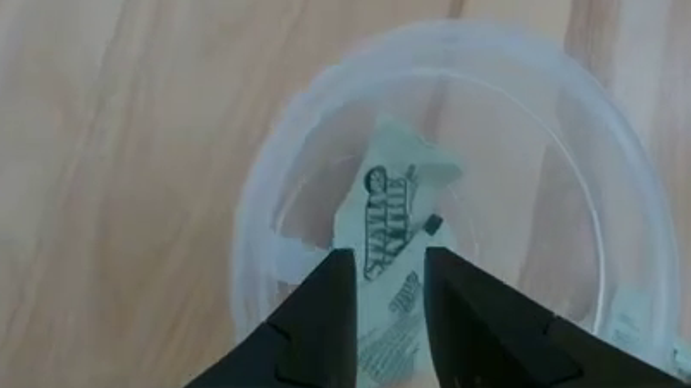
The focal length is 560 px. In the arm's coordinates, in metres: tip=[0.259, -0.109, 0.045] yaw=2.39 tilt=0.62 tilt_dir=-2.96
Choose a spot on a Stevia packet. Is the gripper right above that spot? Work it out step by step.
Stevia packet: at (392, 197)
Where the gripper would land: (300, 259)
Offset right in the image ≈ 0.025 m
Offset up in the image ≈ 0.018 m
Image right, in the arm's axes = (cos(yaw), sin(yaw)) = (cos(2.39), sin(2.39)) = (-0.731, 0.683)
Image up, in the arm's axes = (-sin(yaw), cos(yaw)) = (-0.683, -0.731)
Move = offset right * image right + offset up * image up = 0.025 * (-0.731, 0.683) + 0.018 * (-0.683, -0.731) = (-0.031, 0.004) m
Target = tip + move = (0.259, -0.109) + (-0.031, 0.004) = (0.228, -0.105) m
Length of the move = sqrt((-0.031)^2 + 0.004^2) = 0.031 m
Lined up (within 0.02 m)? 0.031 >= 0.02, so no
